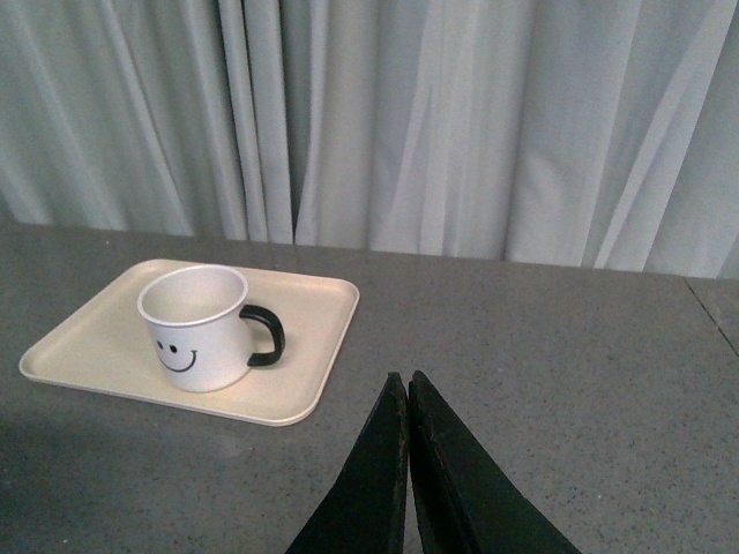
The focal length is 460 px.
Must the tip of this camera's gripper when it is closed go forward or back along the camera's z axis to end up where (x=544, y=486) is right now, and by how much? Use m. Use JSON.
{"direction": "forward", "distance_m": 0.246}

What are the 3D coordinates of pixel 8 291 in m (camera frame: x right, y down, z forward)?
(-0.463, 0.011, 0.583)

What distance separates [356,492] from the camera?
6.5 cm

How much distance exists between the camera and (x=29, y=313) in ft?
1.775

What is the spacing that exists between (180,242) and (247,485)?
458mm

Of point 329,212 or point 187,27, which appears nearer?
point 187,27

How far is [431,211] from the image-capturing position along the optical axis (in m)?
0.605

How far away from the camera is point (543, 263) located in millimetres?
627

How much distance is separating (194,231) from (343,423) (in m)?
0.459

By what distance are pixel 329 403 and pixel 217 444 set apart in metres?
0.101

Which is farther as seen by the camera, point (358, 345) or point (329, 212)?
point (329, 212)

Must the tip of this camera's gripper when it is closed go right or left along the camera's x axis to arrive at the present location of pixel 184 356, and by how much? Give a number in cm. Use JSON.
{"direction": "left", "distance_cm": 16.8}

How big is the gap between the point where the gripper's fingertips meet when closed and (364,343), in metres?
0.396

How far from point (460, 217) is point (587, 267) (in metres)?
0.189

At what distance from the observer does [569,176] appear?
53.6 cm

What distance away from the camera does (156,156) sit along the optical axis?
64.0cm

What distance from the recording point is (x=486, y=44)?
499 millimetres

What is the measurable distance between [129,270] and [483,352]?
1.519 ft

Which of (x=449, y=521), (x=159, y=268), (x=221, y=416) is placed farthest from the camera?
(x=159, y=268)

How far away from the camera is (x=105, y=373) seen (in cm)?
45.2

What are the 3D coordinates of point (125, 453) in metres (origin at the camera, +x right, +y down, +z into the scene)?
(-0.200, 0.140, 0.373)

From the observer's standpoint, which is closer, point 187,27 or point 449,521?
point 449,521

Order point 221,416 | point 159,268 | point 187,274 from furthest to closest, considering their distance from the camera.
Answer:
1. point 159,268
2. point 187,274
3. point 221,416

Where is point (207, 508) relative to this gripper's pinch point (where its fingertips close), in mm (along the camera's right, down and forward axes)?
(-126, 142, 232)

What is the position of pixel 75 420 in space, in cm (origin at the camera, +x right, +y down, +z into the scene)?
(-26.0, 12.2, 40.2)

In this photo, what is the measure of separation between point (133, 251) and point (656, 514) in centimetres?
69.2

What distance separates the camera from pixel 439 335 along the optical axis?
1.656 ft
